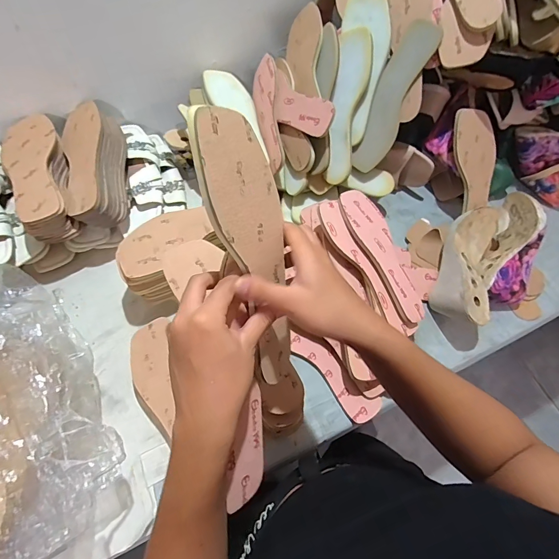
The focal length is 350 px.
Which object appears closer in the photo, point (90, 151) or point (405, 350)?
point (405, 350)

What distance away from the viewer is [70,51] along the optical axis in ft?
2.226

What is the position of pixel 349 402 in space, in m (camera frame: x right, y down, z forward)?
(0.106, 0.187, 0.539)

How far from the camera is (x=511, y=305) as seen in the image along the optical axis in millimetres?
636

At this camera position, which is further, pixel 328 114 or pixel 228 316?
pixel 328 114

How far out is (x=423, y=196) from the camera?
0.752 meters

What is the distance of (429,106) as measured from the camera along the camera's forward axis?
0.698 meters

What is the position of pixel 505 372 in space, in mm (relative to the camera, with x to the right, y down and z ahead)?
(871, 357, 1364)

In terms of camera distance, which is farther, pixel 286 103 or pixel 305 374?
pixel 286 103

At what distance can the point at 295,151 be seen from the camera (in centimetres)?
63.0

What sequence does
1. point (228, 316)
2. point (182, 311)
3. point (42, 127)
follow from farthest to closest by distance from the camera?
point (42, 127) → point (228, 316) → point (182, 311)

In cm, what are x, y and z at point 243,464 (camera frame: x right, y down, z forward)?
(-3.3, 16.8, 32.2)

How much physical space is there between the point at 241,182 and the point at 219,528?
278 mm

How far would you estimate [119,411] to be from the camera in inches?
20.82

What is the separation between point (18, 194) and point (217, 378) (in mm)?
494

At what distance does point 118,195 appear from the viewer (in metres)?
0.592

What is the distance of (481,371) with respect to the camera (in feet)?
4.493

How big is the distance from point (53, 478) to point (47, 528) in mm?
41

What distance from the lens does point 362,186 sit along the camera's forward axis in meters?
0.671

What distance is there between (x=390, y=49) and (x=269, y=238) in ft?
1.618

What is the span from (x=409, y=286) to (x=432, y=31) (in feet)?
1.324

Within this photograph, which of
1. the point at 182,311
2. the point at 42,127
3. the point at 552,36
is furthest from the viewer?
the point at 42,127

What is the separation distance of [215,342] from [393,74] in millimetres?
572
